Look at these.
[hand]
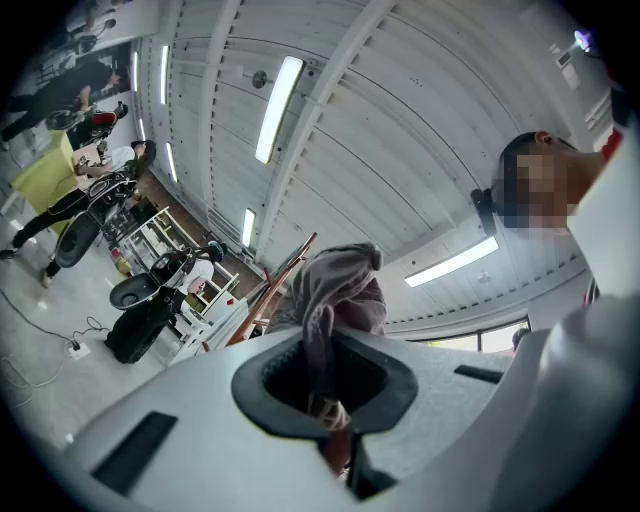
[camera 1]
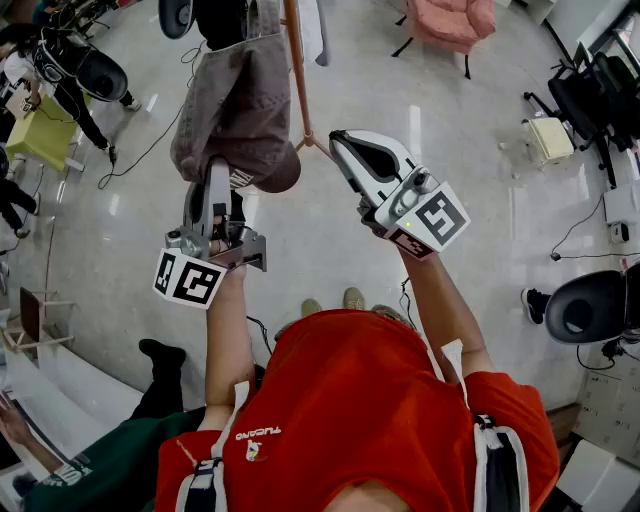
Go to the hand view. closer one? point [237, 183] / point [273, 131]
point [273, 131]
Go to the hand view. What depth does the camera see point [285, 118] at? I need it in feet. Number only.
4.8
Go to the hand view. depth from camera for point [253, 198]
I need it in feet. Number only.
8.9
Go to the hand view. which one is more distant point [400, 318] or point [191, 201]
point [191, 201]
